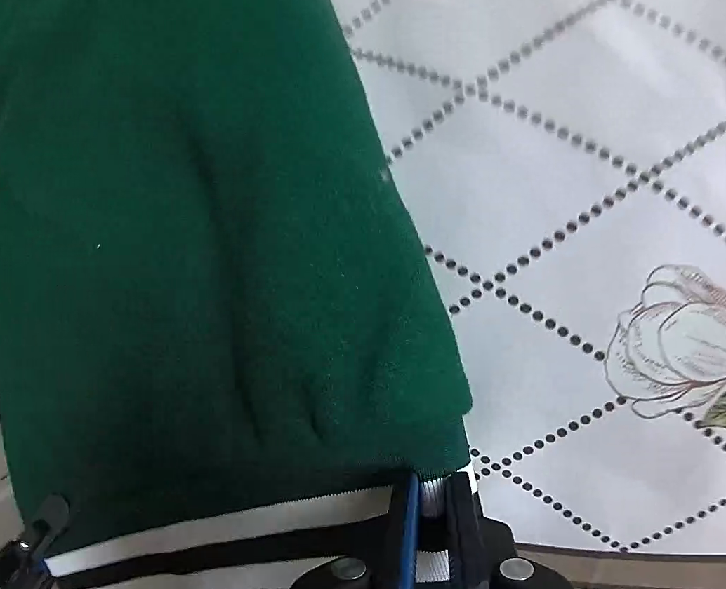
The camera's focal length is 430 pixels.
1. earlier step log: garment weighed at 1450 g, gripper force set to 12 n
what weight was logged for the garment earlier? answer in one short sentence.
the garment was logged at 1450 g.
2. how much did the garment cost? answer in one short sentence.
i can't tell its price from a photo.
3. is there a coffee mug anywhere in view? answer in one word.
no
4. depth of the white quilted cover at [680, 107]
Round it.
Maybe 3 in.
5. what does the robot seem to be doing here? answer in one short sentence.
it seems to be handling a piece of clothing by its edge, maybe to fold or straighten it.
